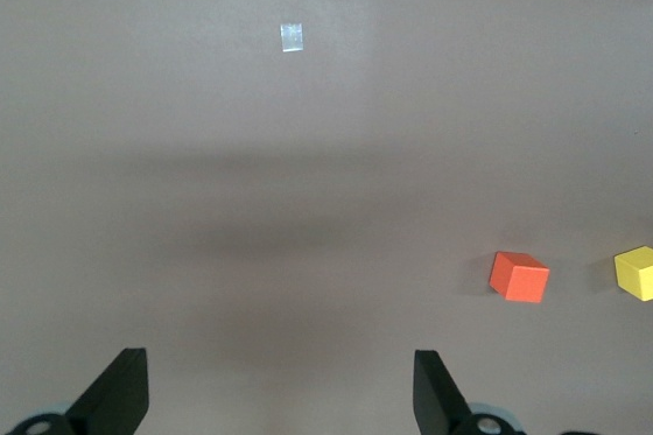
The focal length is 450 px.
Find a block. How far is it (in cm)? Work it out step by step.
Location: (646, 271)
Opposite edges: (642, 246), (649, 299)
Size in pixels = √((649 - 642)² + (299 - 246)²) = 53 px
Real size ≈ 7.5 cm
Depth = focal length × real size / size in pixels = 450 × 7.5 / 53 = 63.7 cm
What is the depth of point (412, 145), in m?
0.571
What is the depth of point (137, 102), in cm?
52.8
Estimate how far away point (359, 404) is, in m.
0.658
